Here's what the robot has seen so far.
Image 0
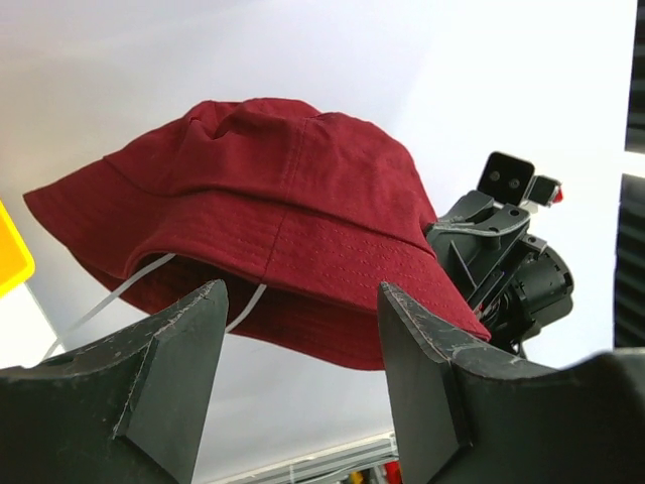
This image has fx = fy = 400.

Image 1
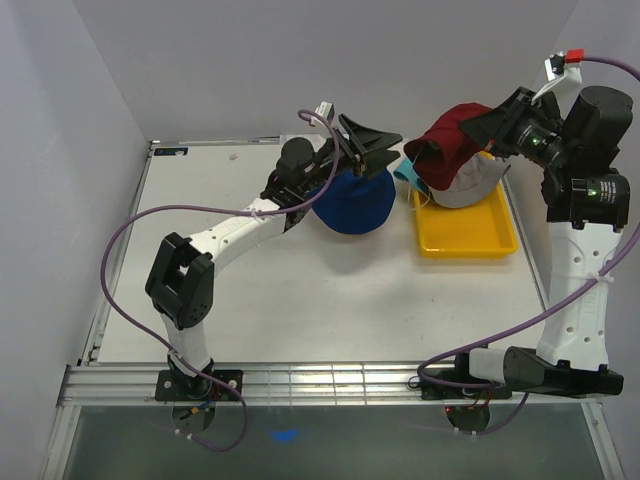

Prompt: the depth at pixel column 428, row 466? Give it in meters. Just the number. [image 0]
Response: 0.081

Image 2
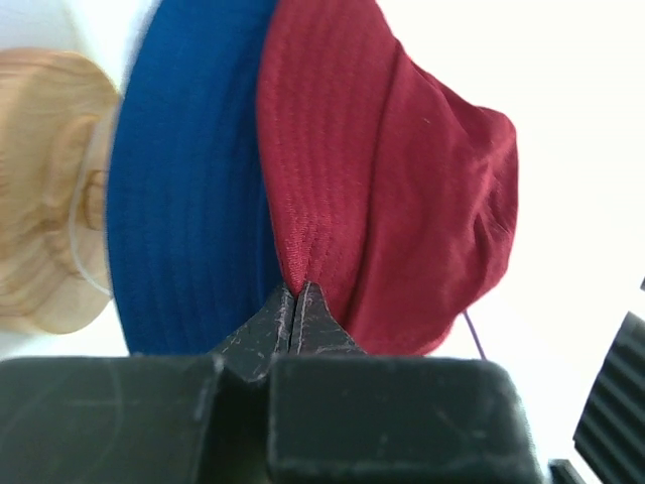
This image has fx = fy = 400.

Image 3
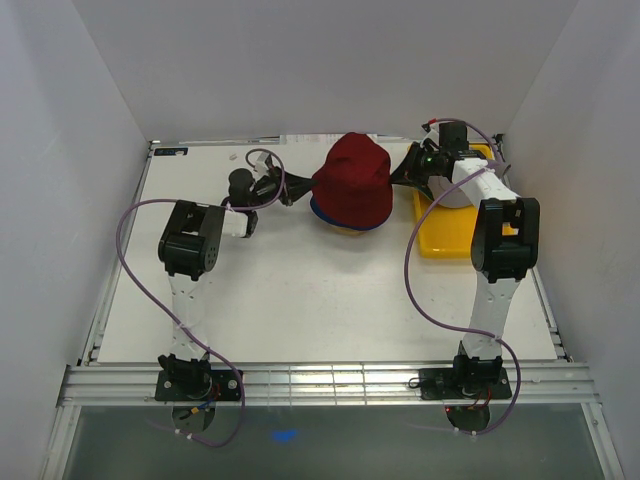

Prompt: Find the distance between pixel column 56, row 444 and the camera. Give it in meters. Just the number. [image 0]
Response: 0.058

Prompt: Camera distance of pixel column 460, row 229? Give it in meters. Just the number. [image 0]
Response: 0.261

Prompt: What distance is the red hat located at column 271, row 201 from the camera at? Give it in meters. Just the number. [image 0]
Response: 0.197

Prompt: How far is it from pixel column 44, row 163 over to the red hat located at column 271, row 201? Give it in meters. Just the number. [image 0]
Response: 0.510

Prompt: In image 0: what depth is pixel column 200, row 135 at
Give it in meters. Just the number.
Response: 0.226

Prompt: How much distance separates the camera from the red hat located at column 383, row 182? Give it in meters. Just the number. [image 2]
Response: 0.165

